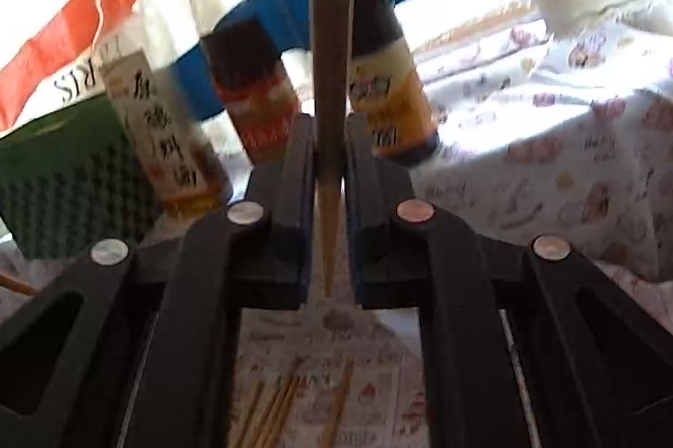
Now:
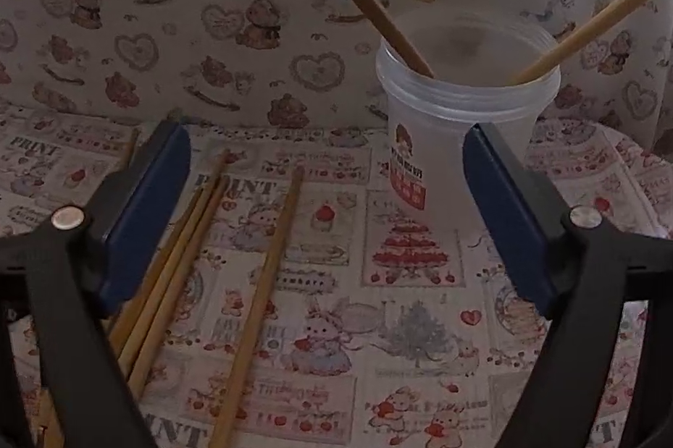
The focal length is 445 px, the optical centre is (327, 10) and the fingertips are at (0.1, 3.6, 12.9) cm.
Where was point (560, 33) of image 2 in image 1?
[531, 214]
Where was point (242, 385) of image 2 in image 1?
out of view
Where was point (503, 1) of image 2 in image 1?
[471, 213]
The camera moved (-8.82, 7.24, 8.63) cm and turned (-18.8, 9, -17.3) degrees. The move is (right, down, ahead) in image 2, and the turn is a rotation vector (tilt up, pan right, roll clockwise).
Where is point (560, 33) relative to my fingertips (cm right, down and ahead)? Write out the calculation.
In image 1: (531, 214)
Lens distortion: significant, but it mostly cancels in the depth
With the camera's turn undone = (531, 214) rotated by (18.8, -9, 17.3) degrees = (398, 85)
Shift in x = 398 - 560 = -162 px
Pixels from centre = 398 - 327 = 71 px
Depth = (focal length * move right - pixels from centre * move ahead) / shift = (445 * (-8.82) - 71 * 8.63) / (-162) = (-3924.9 - 612.73) / (-162) = -4537.63 / (-162) = 28.0 cm
Right of the camera: about 16.3 cm
Down from the camera: about 1.6 cm
From the fingertips = (right, down, depth) - fingertips = (16.3, 1.6, 28.0) - (0.1, 3.6, 12.9) = (16.2, -2.0, 15.1) cm
Between the fingers? no
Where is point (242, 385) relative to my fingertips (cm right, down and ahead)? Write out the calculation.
In image 1: out of view, so can't triangulate
Depth: about 13.9 cm
Right of the camera: about -3.7 cm
Down from the camera: about 16.3 cm
From the fingertips = (right, down, depth) - fingertips = (-3.7, 16.3, 13.9) - (0.1, 3.6, 12.9) = (-3.8, 12.7, 1.0) cm
Between the fingers? no
